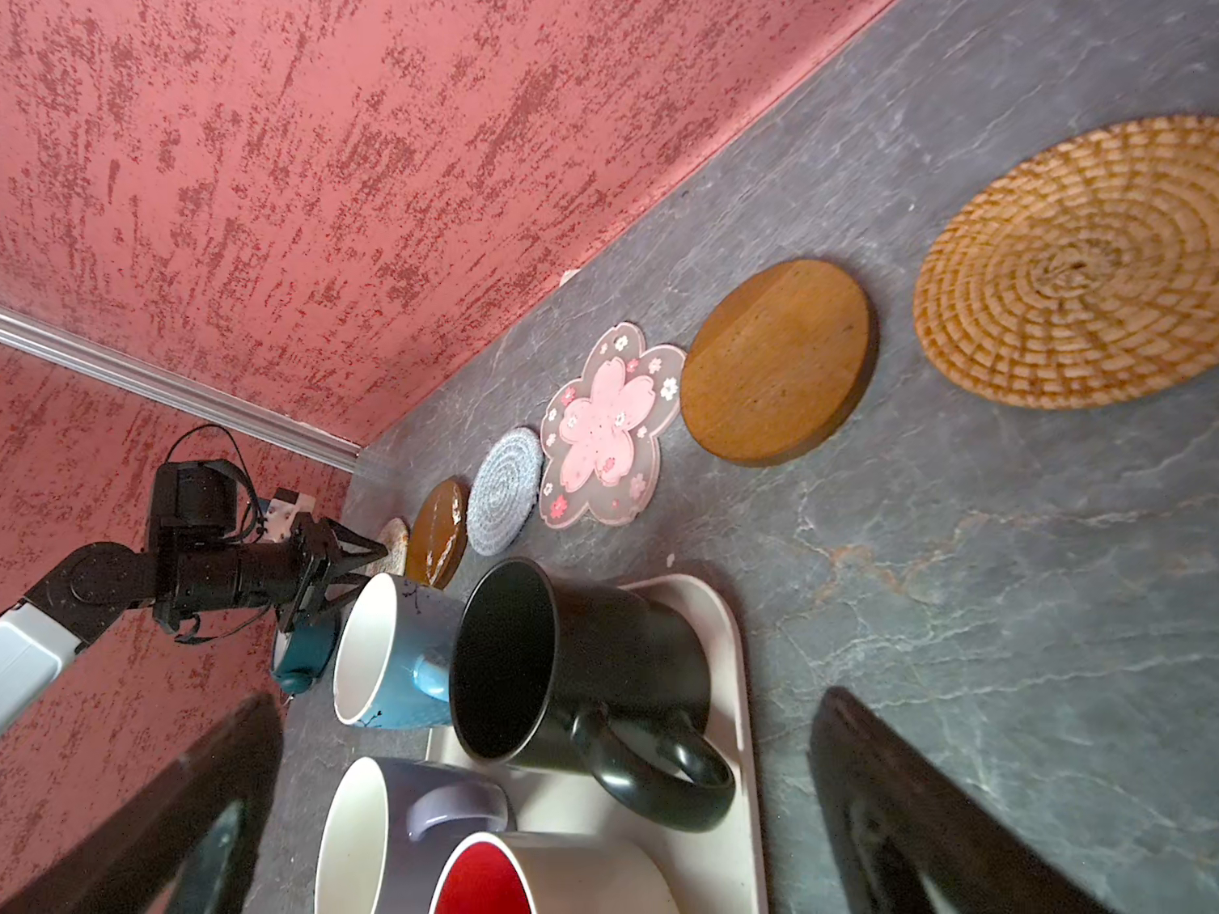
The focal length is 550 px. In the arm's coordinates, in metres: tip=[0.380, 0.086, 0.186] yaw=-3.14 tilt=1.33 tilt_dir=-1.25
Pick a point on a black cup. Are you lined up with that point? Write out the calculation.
Black cup: pixel (578, 666)
Where the gripper would land, going straight down: (968, 821)
Error right in the picture ≈ -0.083 m
Error up in the picture ≈ 0.048 m
Picture right, in the arm's axes = (cos(yaw), sin(yaw)) = (cos(-3.14), sin(-3.14)) = (-1.000, -0.002)
Picture up, in the arm's axes = (-sin(yaw), cos(yaw)) = (0.002, -1.000)
Move = error right * picture right + error up * picture up = -0.083 * (-1.000, -0.002) + 0.048 * (0.002, -1.000) = (0.083, -0.048) m
New position = tip + move = (0.380, 0.086) + (0.083, -0.048) = (0.463, 0.038) m
Distance to move = sqrt(0.083^2 + (-0.048)^2) = 0.096 m
Lined up (within 0.02 m)? 0.096 >= 0.02, so no
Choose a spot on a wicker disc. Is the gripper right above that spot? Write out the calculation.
Wicker disc: pixel (1116, 264)
Where the gripper would land, going straight down: (968, 821)
Error right in the picture ≈ 0.118 m
Error up in the picture ≈ 0.142 m
Picture right, in the arm's axes = (cos(yaw), sin(yaw)) = (cos(-3.14), sin(-3.14)) = (-1.000, -0.002)
Picture up, in the arm's axes = (-sin(yaw), cos(yaw)) = (0.002, -1.000)
Move = error right * picture right + error up * picture up = 0.118 * (-1.000, -0.002) + 0.142 * (0.002, -1.000) = (-0.118, -0.142) m
New position = tip + move = (0.380, 0.086) + (-0.118, -0.142) = (0.262, -0.056) m
Distance to move = sqrt((-0.118)^2 + (-0.142)^2) = 0.185 m
Lined up (within 0.02 m)? 0.185 >= 0.02, so no
